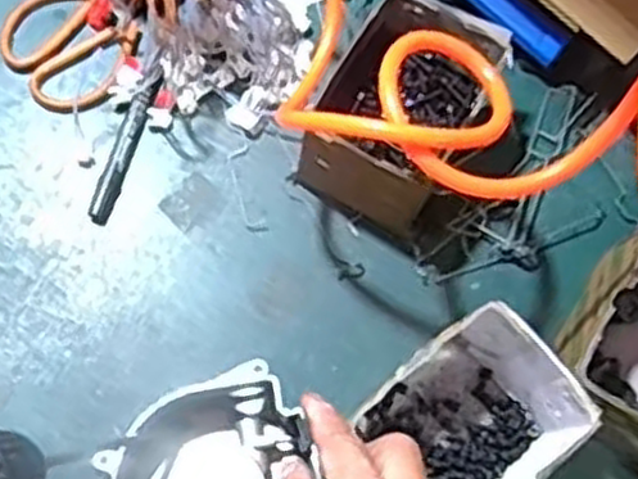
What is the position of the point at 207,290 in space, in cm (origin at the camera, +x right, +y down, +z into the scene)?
(-8.6, 4.0, 71.7)

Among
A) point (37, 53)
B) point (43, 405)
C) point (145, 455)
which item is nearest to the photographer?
point (145, 455)

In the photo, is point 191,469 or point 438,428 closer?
point 191,469

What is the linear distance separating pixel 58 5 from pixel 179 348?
30.1cm

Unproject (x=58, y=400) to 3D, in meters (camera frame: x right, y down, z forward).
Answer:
(-0.194, 0.119, 0.679)

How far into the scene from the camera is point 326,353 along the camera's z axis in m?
0.71

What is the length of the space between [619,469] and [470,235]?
8.07 inches

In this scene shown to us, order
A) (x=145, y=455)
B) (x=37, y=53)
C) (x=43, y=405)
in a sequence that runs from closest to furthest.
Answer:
(x=145, y=455) < (x=43, y=405) < (x=37, y=53)

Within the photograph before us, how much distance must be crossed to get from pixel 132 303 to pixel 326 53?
0.773 ft

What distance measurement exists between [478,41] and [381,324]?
21.8 centimetres

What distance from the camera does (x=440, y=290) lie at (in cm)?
73.4

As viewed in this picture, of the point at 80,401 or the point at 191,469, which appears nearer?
the point at 191,469

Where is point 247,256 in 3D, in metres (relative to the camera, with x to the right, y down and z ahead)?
(-0.056, 0.013, 0.726)

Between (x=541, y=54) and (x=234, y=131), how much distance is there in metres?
0.25

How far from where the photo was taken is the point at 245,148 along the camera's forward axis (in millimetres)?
755

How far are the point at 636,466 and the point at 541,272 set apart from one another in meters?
0.16

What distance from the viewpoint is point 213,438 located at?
0.51 metres

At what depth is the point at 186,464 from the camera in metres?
0.51

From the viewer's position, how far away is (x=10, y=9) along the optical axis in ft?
2.51

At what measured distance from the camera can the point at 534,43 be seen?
0.76 metres

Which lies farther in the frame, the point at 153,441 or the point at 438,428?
the point at 438,428

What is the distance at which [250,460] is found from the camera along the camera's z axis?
0.51 meters

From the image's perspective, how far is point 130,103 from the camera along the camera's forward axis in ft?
2.44
